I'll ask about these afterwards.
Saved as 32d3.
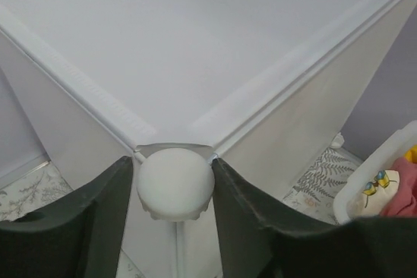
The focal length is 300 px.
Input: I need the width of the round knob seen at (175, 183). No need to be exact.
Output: approx. 3 centimeters
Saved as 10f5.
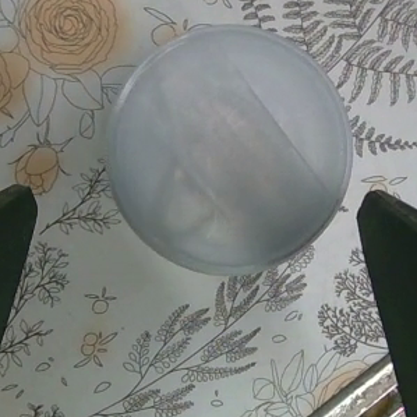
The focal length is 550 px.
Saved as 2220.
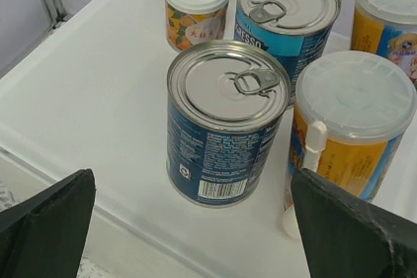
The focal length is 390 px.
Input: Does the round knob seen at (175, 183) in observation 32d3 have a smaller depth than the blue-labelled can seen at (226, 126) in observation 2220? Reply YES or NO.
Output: YES
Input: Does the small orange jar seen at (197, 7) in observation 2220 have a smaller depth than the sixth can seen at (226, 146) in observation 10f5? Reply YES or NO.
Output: NO
